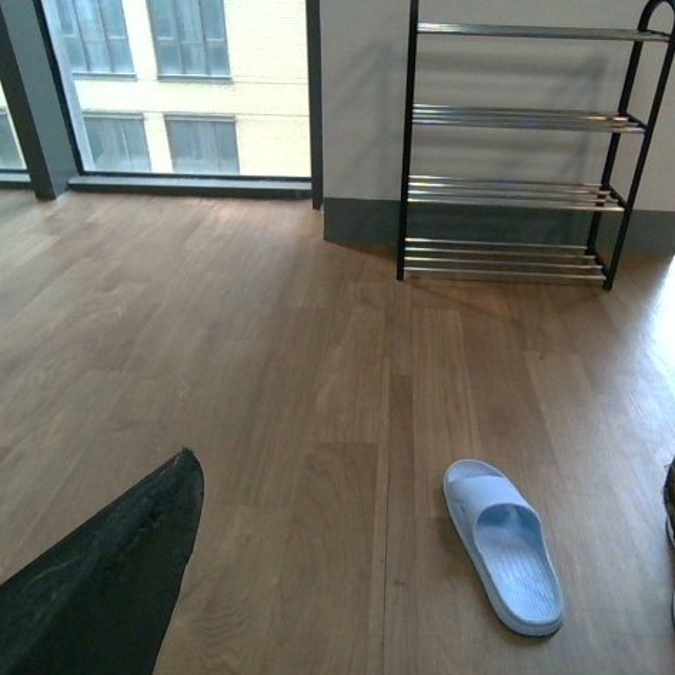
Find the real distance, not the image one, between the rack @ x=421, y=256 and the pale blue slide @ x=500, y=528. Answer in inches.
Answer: about 33.9 inches
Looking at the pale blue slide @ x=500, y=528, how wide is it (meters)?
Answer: about 0.093 meters
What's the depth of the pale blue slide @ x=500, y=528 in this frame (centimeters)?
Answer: about 69.6 centimeters
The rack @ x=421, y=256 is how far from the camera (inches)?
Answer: about 56.2 inches
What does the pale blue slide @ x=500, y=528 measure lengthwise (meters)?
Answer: about 0.241 meters
